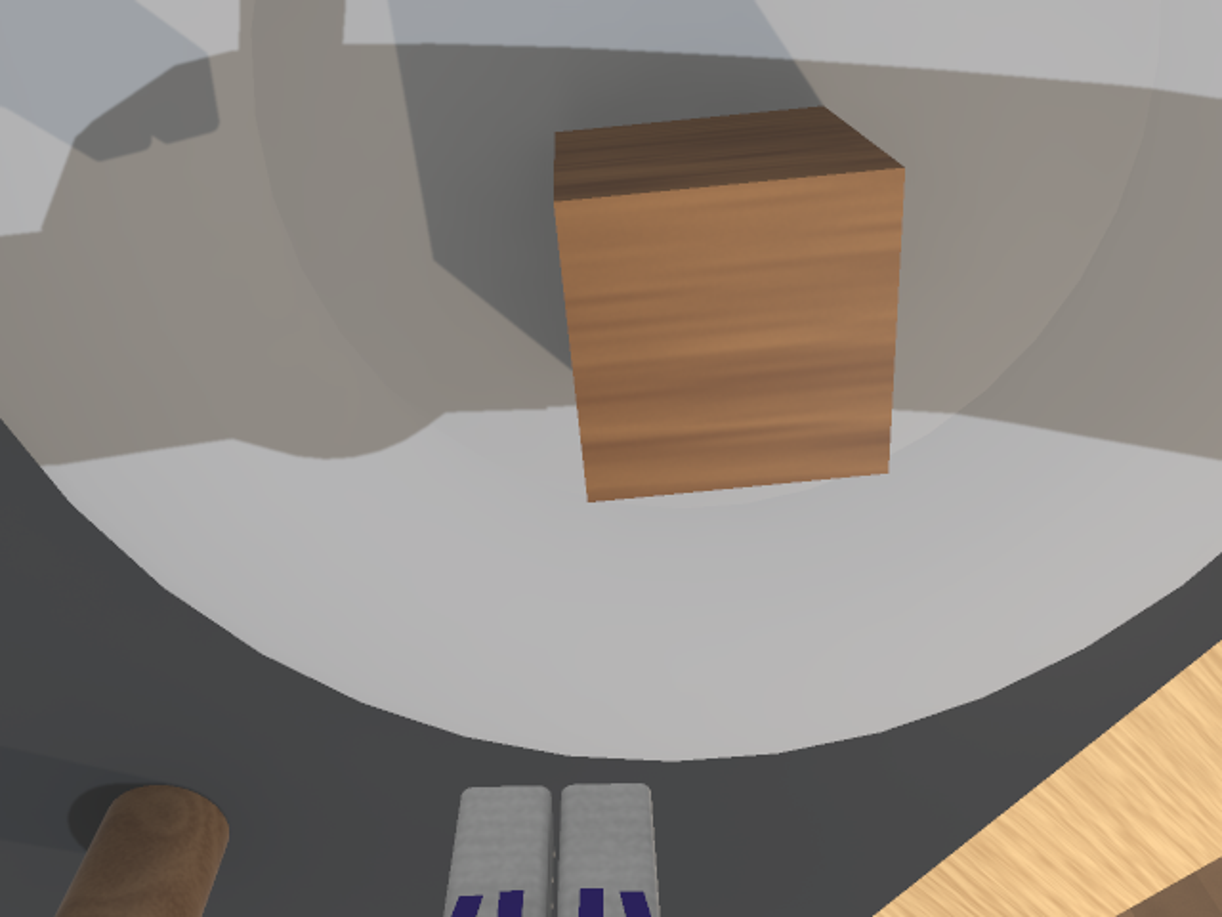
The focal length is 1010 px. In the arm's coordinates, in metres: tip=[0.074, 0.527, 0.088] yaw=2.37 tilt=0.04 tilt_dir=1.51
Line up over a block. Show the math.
Block: at (730, 300)
Where the gripper would land: (558, 400)
Error right in the picture ≈ 0.025 m
Error up in the picture ≈ 0.036 m
Picture right, in the arm's axes = (cos(yaw), sin(yaw)) = (cos(2.37), sin(2.37)) = (-0.717, 0.697)
Picture up, in the arm's axes = (-sin(yaw), cos(yaw)) = (-0.697, -0.717)
Move = error right × picture right + error up × picture up = 0.025 × (-0.717, 0.697) + 0.036 × (-0.697, -0.717) = (-0.043, -0.008) m
Goal = tip + move = (0.074, 0.527) + (-0.043, -0.008) = (0.031, 0.519) m
Distance to move = √((-0.043)² + (-0.008)²) = 0.044 m
Already lined up (within 0.02 m)? 0.044 ≥ 0.02, so no
